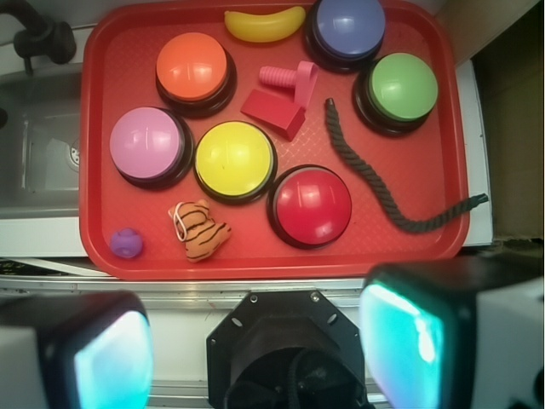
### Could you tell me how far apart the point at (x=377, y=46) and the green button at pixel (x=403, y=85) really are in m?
0.048m

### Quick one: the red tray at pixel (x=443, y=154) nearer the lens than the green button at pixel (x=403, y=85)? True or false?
False

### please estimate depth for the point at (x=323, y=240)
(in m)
0.267m

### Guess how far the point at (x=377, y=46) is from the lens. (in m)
0.265m

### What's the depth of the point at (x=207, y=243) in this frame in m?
0.266m

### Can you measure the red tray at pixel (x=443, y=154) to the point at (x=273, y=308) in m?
0.249m

